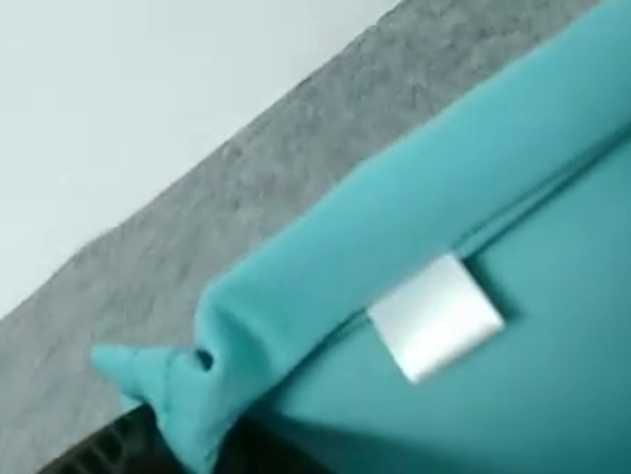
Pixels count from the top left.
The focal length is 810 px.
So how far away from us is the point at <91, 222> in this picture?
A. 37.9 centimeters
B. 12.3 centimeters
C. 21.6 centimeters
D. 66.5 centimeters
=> A
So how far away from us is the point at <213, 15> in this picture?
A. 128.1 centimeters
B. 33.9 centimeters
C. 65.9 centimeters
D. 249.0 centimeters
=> B
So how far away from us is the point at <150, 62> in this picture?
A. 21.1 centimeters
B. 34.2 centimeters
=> B
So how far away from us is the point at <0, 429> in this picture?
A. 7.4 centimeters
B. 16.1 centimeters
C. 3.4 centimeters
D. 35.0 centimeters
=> D
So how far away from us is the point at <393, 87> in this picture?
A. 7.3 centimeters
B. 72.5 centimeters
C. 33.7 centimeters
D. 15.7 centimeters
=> C
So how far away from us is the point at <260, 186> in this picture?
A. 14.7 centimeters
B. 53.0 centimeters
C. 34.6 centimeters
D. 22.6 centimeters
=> C
